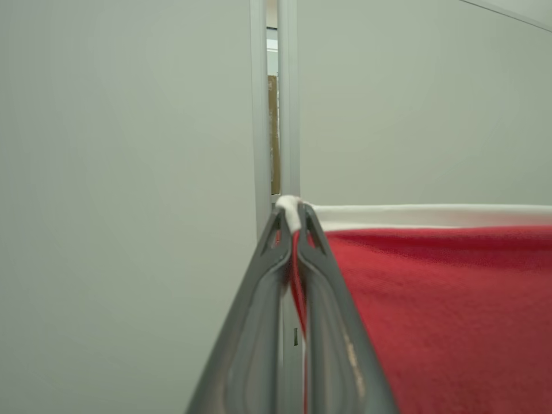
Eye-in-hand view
Compare the spot at pixel <378, 110> with the spot at pixel <134, 87>: which one is closer to the camera? Answer: spot at pixel <134, 87>
Need depth of the spot at pixel <238, 184> from the camera. In m, please. Digits only. Answer: 0.524
How far off is the spot at pixel <76, 65> from whoever took this picture in m? Digits only. Answer: 0.446
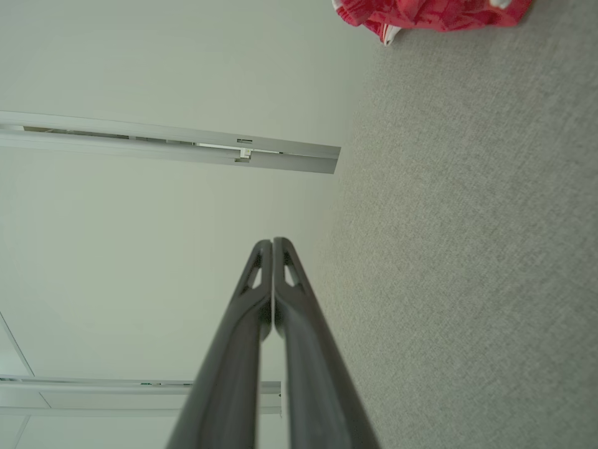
Compare the spot at pixel <455, 405> with the spot at pixel <136, 310>: which one is closer to the camera? Answer: spot at pixel <455, 405>
Need depth of the spot at pixel <509, 302> from the camera. In m, please. Digits only. Answer: 0.159
How far off is the spot at pixel <565, 185> from whoever took this picture in m? Digits only. Answer: 0.138
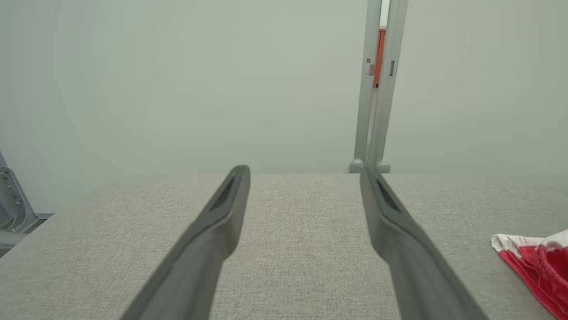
Compare the spot at pixel <538, 217> with the upright metal post at <385, 80>: which one is closer to the camera? Answer: spot at pixel <538, 217>
Need depth of the spot at pixel <287, 97> from the camera. In m, please. Digits only. Answer: 0.682
How far off is the spot at pixel <160, 122> from whoever took this picture in m? Digits only. Answer: 0.721
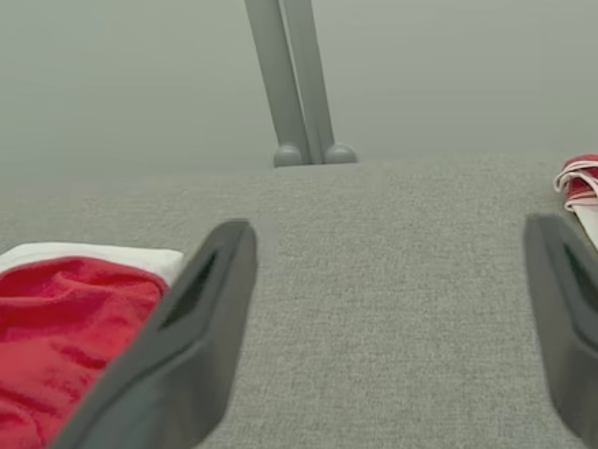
Compare the spot at pixel <446, 318> with the spot at pixel <211, 97>: which one is closer to the camera? Answer: spot at pixel <446, 318>
Need depth of the spot at pixel <11, 384> from the camera. In m, please. Digits only. Answer: 0.298
How far off is the spot at pixel <413, 448> from whoever took this picture in m? Digits only. Answer: 0.275
